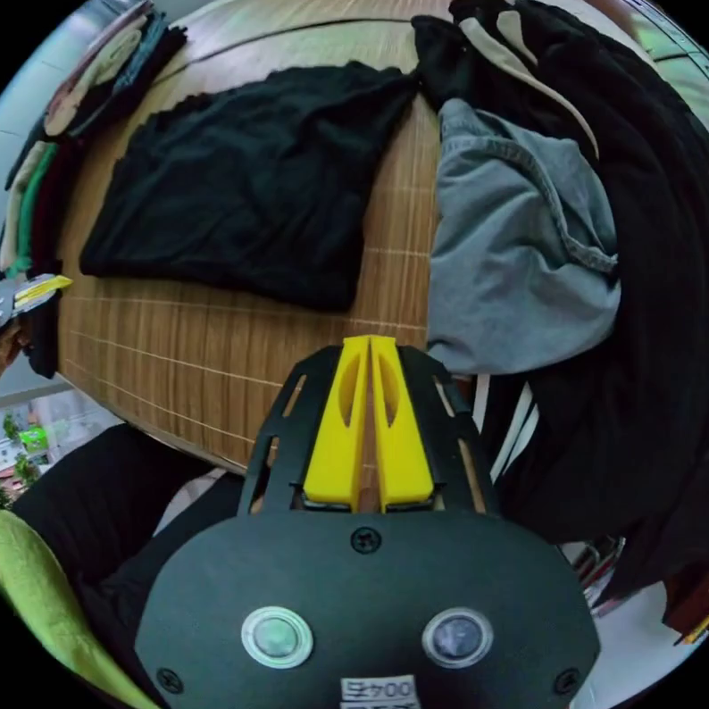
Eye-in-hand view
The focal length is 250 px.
> Please tell me the depth of the point at <376, 329> as seen from the camera.
Close to 19.3 centimetres.
> From this vantage point, how far off is the point at <563, 279>?
Close to 12.7 centimetres.
> how far away is the point at <149, 381> from the camera in this shot
Approximately 24.1 centimetres.
> How far into the scene is the point at <407, 477>, counting from the camera?
6.2 centimetres.
